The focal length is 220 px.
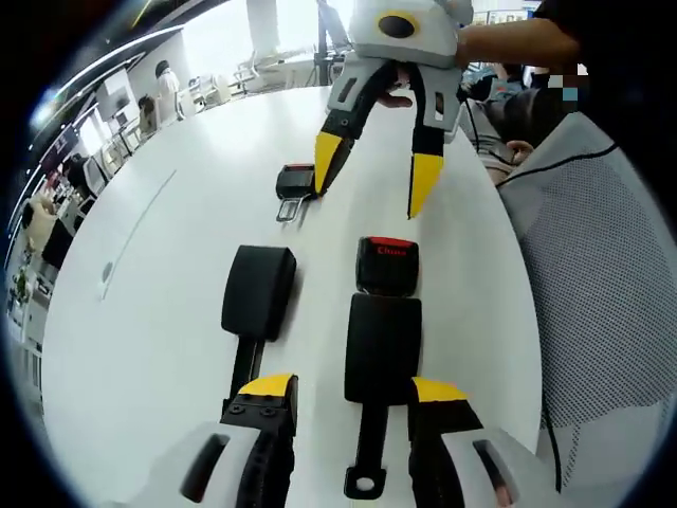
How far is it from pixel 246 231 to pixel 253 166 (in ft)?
0.422

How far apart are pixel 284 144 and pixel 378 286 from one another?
0.287m

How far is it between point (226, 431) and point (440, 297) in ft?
0.594

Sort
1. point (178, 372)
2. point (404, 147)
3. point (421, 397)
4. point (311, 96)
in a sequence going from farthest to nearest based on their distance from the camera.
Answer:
point (311, 96) → point (404, 147) → point (178, 372) → point (421, 397)

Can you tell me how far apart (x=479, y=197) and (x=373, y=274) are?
0.647 feet

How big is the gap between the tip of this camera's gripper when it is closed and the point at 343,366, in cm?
4.5

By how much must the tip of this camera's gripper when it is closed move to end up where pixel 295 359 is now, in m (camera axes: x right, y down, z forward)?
(-0.043, 0.010, 0.046)

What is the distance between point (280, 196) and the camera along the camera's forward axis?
0.777 ft

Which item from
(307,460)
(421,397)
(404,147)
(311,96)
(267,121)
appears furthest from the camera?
(311,96)

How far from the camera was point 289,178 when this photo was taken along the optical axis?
0.757 ft

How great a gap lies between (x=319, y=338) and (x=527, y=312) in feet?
0.670

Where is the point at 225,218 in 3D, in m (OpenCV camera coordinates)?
(-0.144, -0.062, 0.235)

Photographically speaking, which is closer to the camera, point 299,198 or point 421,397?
point 421,397

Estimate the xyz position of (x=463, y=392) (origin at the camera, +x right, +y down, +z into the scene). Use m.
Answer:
(0.094, 0.097, 0.143)

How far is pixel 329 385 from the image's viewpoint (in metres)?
0.151

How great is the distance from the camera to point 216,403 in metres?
0.139

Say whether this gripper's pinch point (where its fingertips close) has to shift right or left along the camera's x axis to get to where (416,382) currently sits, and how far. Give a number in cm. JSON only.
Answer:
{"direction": "right", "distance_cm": 3.0}

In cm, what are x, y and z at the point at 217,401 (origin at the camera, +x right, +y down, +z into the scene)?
(-10.7, 10.9, 14.1)

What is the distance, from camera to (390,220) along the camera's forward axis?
0.737 feet

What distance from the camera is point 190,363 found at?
154mm

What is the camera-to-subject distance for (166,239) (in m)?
0.226

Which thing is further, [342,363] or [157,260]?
[157,260]

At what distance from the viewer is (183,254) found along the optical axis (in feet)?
0.697

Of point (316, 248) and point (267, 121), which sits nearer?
point (316, 248)

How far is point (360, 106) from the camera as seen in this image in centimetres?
14.2

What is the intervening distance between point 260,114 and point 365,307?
1.672ft

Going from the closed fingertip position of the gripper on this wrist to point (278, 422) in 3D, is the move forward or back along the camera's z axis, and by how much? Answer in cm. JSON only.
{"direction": "back", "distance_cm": 5.1}
